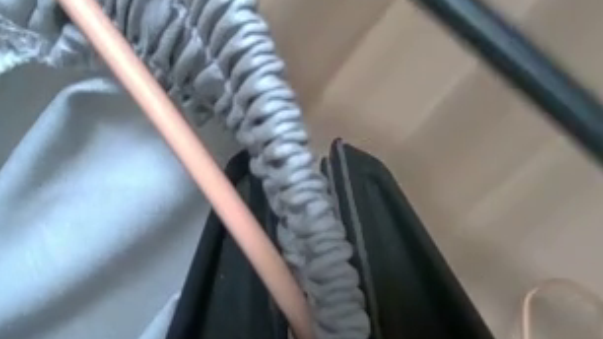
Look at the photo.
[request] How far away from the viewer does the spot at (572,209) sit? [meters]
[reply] roughly 0.554 meters
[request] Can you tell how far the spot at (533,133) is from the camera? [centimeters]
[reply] roughly 53.9 centimeters
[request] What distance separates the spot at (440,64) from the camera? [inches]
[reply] roughly 21.3 inches
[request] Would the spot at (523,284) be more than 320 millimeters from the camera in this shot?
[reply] yes
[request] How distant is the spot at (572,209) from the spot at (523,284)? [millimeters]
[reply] roughly 91 millimeters
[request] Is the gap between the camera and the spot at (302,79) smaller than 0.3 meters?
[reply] no
